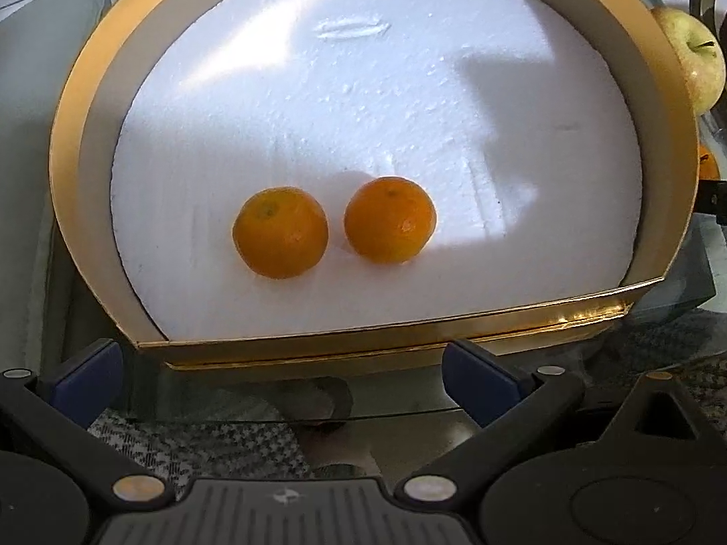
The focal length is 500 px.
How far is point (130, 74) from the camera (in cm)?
34.5
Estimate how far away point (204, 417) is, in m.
0.29
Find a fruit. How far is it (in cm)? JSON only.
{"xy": [279, 229], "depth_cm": 24.5}
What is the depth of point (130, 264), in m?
0.30
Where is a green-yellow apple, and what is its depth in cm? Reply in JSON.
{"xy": [696, 48], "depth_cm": 23.4}
